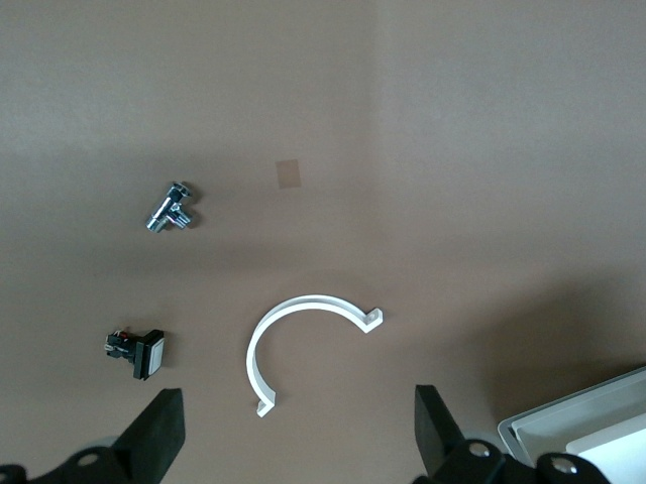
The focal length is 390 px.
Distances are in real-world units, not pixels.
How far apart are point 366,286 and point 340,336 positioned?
71mm

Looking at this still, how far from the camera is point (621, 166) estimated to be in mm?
433

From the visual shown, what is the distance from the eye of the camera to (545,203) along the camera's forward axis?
1.448 feet

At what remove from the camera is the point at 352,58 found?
393mm

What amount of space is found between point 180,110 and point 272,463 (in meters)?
0.461

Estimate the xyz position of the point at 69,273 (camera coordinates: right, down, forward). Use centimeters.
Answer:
(-29.5, 3.2, 44.6)

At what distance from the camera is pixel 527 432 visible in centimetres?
50.6

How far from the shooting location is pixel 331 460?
532 mm

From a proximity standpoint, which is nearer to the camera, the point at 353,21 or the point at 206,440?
the point at 353,21

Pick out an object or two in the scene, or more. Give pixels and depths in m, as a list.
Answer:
- metal fitting (170, 209): 0.415 m

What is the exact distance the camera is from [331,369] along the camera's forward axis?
1.616 ft

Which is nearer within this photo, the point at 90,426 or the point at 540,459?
the point at 540,459

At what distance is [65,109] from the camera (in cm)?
39.6

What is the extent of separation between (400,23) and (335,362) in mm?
387

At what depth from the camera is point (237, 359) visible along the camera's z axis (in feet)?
1.587

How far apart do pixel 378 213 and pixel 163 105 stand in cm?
25.3

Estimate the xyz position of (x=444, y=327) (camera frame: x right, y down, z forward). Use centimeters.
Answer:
(14.6, 10.0, 48.1)

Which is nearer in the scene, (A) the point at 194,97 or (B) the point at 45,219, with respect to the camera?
(A) the point at 194,97
